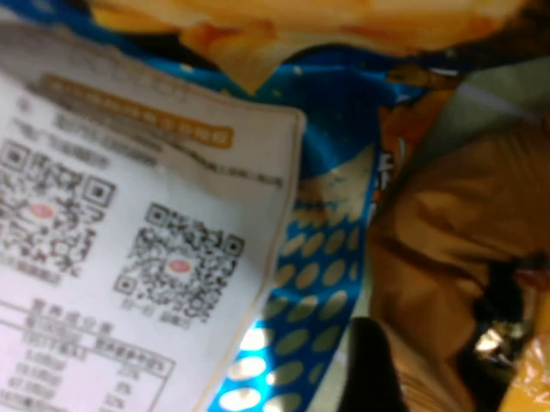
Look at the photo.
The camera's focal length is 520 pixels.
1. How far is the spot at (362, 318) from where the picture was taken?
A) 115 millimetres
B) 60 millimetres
A)
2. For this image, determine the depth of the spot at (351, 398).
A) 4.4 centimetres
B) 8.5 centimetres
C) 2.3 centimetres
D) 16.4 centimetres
B)
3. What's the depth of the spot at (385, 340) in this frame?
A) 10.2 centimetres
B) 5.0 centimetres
A)
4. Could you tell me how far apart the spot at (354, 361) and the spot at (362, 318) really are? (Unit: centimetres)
2.0 centimetres
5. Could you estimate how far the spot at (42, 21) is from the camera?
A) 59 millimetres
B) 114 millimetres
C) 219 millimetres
B)
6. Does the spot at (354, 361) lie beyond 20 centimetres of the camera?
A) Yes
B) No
B)
